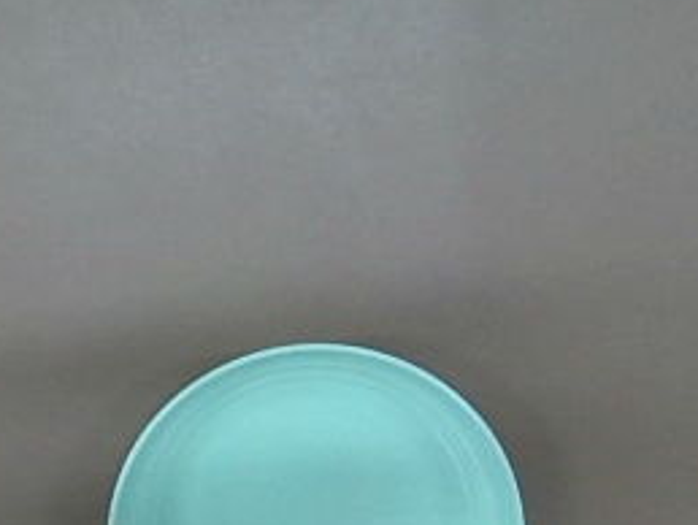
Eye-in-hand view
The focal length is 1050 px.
What's the camera's distance to pixel <280, 434>? Answer in mm. Answer in a sentence.
Pixel <280, 434> sits about 500 mm away.
I'd like the distance from the camera to pixel <120, 382>. Answer in mm. Tell me briefly.
497 mm or so.
Tell me the distance from the viewpoint to pixel <653, 228>. Answer in mm. Tell me briefly.
Somewhere near 519 mm.
i need the depth for pixel <171, 366>
Answer in mm. Answer in a sentence.
It's roughly 499 mm from the lens.
What's the spatial distance between pixel <412, 112> and pixel <280, 434>? Answer in mm. Tell me briefly.
About 164 mm.
